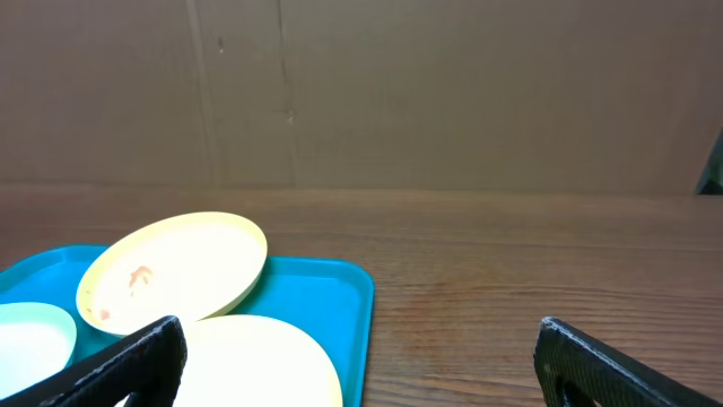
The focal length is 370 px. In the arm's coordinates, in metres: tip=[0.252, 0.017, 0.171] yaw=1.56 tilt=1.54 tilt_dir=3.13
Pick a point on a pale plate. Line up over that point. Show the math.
Pale plate: at (179, 270)
Spot straight below the gripper: below the picture
Gap right in the picture ≈ -0.211 m
Gap up in the picture ≈ 0.269 m
Picture right, in the arm's axes = (cos(yaw), sin(yaw)) = (cos(1.56), sin(1.56)) = (0.011, 1.000)
Picture up, in the arm's axes = (-sin(yaw), cos(yaw)) = (-1.000, 0.011)
Move = gap right × picture right + gap up × picture up = -0.211 × (0.011, 1.000) + 0.269 × (-1.000, 0.011) = (-0.271, -0.208) m
Target = tip + move = (0.252, 0.017) + (-0.271, -0.208) = (-0.019, -0.191) m
Length of the move = √((-0.271)² + (-0.208)²) = 0.342 m
Lined up before the move (within 0.02 m)? 0.342 ≥ 0.02, so no
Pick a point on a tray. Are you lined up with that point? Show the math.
Tray: at (312, 292)
Spot straight below the gripper: below the picture
Gap right in the picture ≈ -0.054 m
Gap up in the picture ≈ 0.234 m
Picture right, in the arm's axes = (cos(yaw), sin(yaw)) = (cos(1.56), sin(1.56)) = (0.011, 1.000)
Picture up, in the arm's axes = (-sin(yaw), cos(yaw)) = (-1.000, 0.011)
Move = gap right × picture right + gap up × picture up = -0.054 × (0.011, 1.000) + 0.234 × (-1.000, 0.011) = (-0.235, -0.051) m
Target = tip + move = (0.252, 0.017) + (-0.235, -0.051) = (0.017, -0.034) m
Length of the move = √((-0.235)² + (-0.051)²) = 0.240 m
Lined up (within 0.02 m)? 0.240 ≥ 0.02, so no
